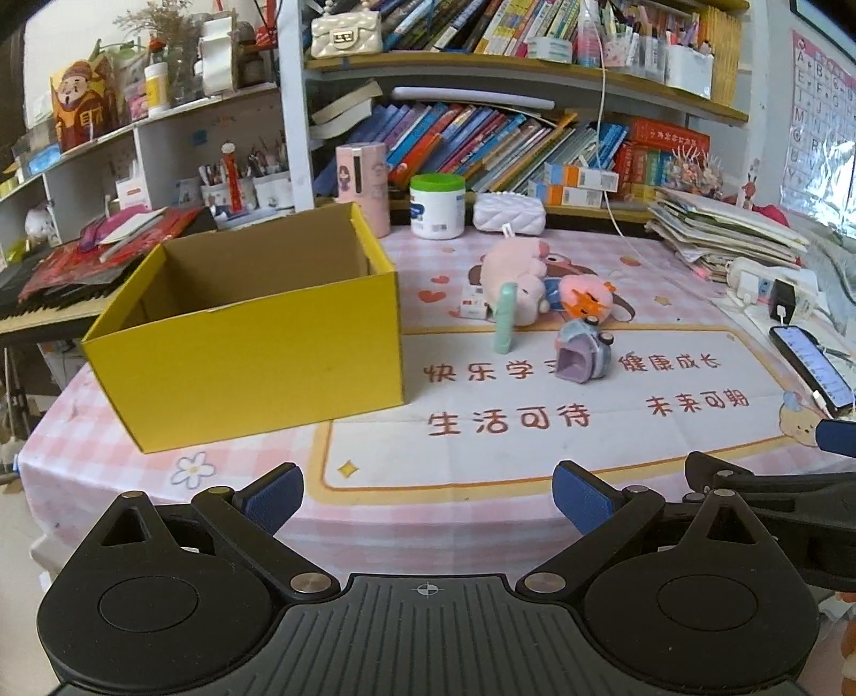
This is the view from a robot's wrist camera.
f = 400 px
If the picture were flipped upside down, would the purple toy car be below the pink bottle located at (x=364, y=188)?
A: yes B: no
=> B
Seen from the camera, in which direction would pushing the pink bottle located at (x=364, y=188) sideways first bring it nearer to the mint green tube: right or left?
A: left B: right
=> B
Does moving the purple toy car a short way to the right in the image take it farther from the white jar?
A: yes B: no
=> A
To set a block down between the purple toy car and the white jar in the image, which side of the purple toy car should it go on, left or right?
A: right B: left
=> B
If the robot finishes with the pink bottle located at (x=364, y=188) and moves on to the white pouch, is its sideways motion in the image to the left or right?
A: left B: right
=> B
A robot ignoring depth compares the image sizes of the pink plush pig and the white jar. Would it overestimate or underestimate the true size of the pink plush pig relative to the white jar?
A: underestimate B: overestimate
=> B
